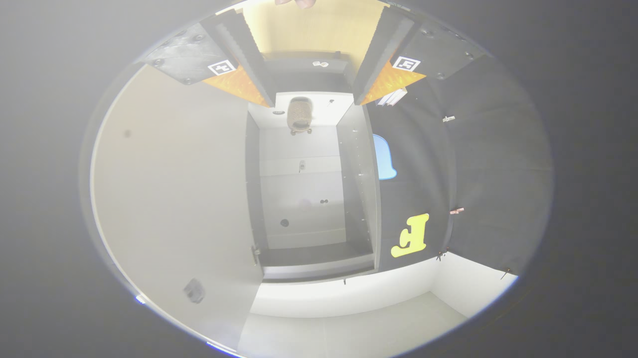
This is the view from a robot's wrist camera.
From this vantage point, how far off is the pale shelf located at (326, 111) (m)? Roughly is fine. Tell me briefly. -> Around 0.52 metres.
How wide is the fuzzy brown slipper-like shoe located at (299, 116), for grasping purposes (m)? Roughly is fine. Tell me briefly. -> 0.07 metres, roughly.
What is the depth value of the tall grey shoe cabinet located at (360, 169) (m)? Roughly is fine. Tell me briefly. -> 0.47 metres or so.
